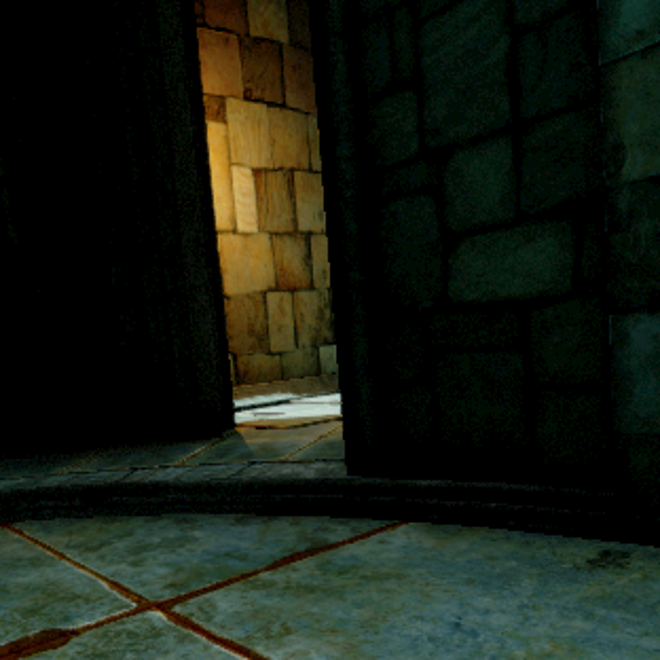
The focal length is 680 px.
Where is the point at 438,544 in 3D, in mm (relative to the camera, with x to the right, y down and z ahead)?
(381, 785, 2394)

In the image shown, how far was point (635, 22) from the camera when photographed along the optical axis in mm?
2324

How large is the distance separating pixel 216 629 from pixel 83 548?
1126 mm

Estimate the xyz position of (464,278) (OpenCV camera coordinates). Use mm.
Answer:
(527, -182, 2874)

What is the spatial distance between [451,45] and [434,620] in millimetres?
2187

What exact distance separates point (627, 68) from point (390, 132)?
103 centimetres

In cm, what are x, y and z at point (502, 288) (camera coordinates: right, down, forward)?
(65, -13, 275)

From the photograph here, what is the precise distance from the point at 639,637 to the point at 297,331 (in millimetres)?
7126

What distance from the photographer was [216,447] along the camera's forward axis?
4.82 m

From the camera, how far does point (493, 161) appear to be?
2758 mm

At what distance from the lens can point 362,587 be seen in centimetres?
201

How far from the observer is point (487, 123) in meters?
2.77

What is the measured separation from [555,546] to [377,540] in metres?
0.61

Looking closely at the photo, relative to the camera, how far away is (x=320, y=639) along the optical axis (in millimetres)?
1656

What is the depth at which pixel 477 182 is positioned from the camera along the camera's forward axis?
2815mm

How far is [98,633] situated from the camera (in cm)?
176

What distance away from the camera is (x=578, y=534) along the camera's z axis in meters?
2.38
